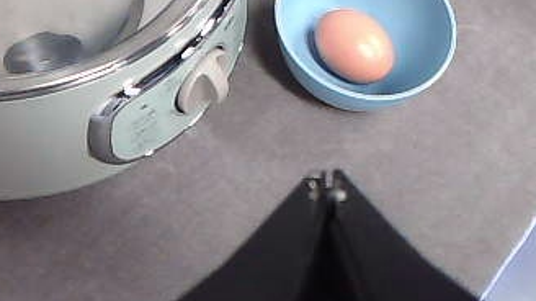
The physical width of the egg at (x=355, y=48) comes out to 5.8 centimeters.
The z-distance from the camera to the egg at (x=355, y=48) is 48.7 centimeters.
